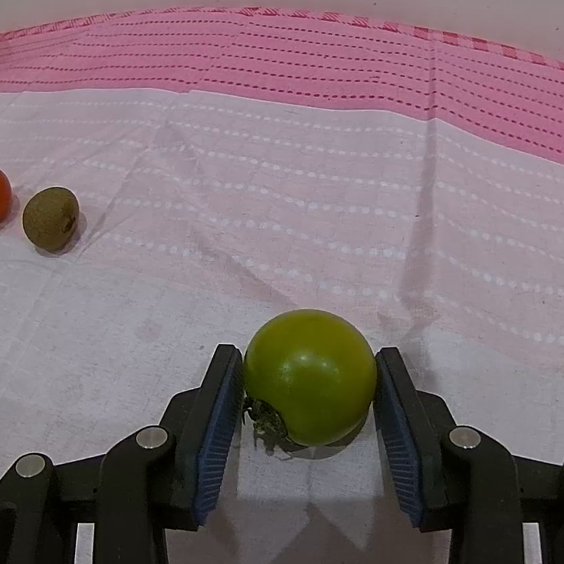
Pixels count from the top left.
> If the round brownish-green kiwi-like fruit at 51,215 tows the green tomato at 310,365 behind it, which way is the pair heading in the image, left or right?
left
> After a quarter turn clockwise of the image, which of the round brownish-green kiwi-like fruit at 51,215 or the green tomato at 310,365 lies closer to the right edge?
the round brownish-green kiwi-like fruit
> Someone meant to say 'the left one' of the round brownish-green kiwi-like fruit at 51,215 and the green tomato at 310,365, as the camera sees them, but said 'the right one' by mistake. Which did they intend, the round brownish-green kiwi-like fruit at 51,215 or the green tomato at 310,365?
the round brownish-green kiwi-like fruit
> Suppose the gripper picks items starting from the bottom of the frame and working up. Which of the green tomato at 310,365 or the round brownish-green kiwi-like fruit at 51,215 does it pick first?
the green tomato
